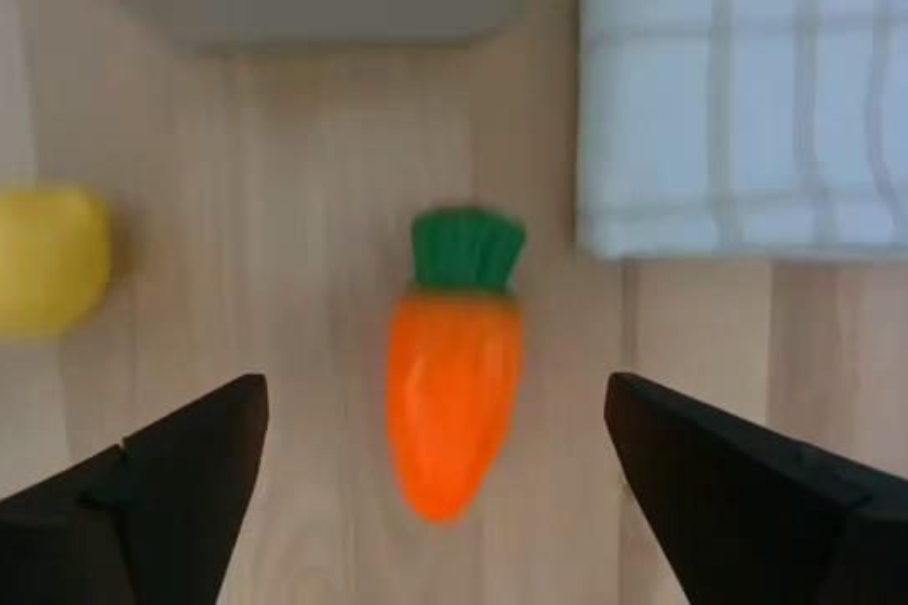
Tell me the gap between the fingertips and the yellow lemon located at (15, 263). Use inches. A rough figure will do. Just the number.
5
Hey, is the carrot located at (458, 326) within 0.7in of your fingertips right now?
No
